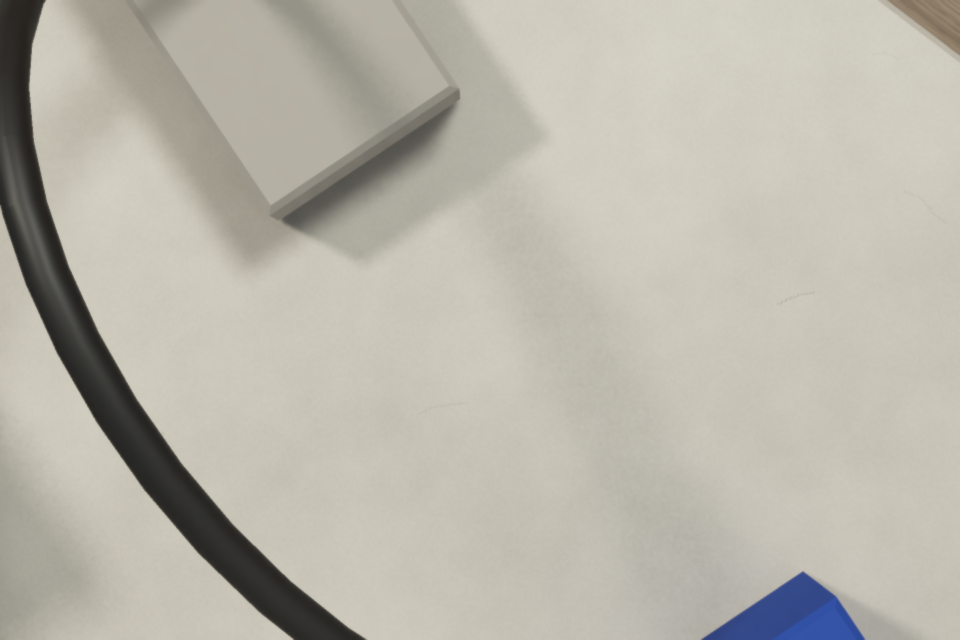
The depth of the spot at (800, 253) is 802 mm.
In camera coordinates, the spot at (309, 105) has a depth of 763 mm.
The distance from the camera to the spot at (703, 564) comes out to 802 mm.
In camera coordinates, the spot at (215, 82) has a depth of 763 mm.
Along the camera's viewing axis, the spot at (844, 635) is 723 mm out.
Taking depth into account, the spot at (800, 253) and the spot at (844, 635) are 128 mm apart.
